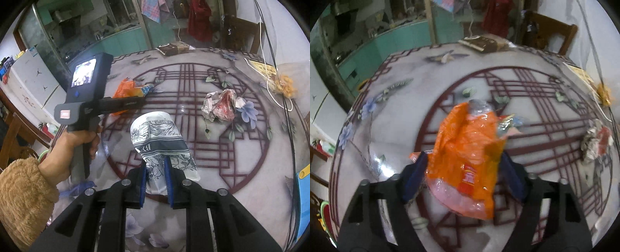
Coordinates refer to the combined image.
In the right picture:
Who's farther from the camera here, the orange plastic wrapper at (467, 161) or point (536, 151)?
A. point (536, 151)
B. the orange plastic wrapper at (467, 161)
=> A
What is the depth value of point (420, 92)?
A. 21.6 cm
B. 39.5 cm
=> A
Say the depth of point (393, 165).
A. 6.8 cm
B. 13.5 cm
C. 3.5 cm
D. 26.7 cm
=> B
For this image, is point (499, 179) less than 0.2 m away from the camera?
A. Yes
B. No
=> A
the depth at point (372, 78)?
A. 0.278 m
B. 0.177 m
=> A
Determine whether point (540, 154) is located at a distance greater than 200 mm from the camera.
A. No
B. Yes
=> A
